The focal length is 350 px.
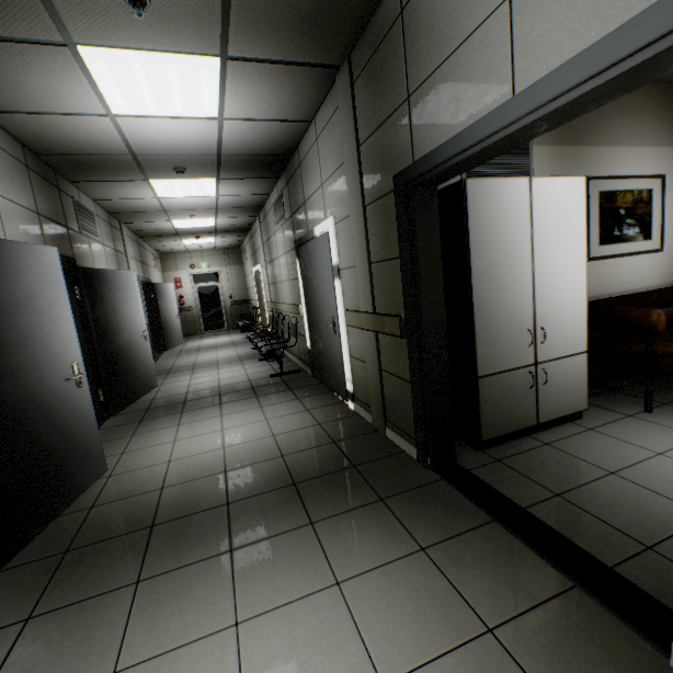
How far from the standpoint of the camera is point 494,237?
265 centimetres

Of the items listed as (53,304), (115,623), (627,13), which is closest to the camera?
(627,13)

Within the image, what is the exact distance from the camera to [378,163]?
271cm

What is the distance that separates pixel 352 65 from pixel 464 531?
3.49 meters

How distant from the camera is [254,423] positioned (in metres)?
4.04

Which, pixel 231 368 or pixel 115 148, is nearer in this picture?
pixel 115 148

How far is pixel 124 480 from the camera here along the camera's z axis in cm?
308

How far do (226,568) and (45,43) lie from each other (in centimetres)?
356

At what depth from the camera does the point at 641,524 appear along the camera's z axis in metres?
1.94

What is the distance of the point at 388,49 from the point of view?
234cm

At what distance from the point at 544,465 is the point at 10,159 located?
5.47m

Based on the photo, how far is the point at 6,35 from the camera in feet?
7.30

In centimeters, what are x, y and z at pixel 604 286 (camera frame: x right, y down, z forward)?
(309, -58, 405)

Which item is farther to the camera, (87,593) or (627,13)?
(87,593)

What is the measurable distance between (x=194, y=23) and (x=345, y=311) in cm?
256

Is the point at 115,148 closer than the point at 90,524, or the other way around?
the point at 90,524

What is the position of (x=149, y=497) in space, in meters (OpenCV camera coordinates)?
(-1.48, 1.27, 2.77)

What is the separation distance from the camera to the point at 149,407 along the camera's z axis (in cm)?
515

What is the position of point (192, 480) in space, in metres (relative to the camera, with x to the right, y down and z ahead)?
(-1.21, 1.21, 2.95)

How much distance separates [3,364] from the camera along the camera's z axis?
7.54ft

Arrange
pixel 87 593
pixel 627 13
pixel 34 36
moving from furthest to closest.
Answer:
pixel 34 36
pixel 87 593
pixel 627 13

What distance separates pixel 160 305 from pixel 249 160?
275 inches

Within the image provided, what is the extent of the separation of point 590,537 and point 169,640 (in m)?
2.15
